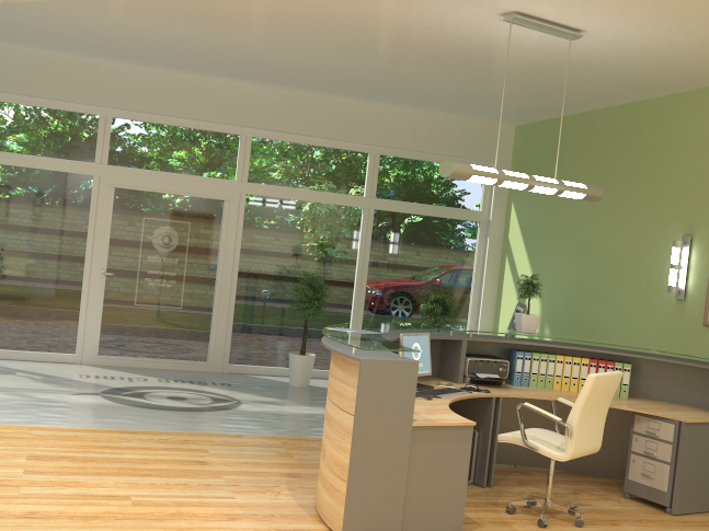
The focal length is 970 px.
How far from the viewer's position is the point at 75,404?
897 centimetres

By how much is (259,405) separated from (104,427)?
2.08 m

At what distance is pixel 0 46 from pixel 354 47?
4.48 meters

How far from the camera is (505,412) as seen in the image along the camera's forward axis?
26.6 feet

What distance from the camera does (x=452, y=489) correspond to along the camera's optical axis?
19.3ft

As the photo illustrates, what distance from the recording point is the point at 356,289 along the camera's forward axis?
1234cm

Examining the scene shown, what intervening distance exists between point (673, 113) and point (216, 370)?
6.10 metres

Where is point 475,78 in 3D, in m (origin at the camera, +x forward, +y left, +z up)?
(9.66, -1.20, 1.87)

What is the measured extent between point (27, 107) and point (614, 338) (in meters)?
6.98

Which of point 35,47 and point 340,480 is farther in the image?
point 35,47

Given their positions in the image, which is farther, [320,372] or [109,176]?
[320,372]

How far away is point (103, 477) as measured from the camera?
6.51 meters

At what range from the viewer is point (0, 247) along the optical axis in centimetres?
1120

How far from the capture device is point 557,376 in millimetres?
7879

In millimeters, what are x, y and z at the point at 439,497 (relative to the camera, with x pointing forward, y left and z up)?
(5843, -517, -1403)

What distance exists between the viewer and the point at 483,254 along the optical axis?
503 inches

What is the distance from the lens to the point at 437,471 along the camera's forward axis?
19.1 feet

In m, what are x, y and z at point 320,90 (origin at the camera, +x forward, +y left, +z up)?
(11.56, 0.40, 2.08)

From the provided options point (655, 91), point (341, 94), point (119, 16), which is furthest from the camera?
point (341, 94)

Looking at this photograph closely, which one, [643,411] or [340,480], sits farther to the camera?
[643,411]

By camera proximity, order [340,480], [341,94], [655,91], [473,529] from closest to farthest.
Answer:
[340,480] < [473,529] < [655,91] < [341,94]

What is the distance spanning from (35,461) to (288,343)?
18.2ft

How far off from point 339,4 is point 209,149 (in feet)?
15.6
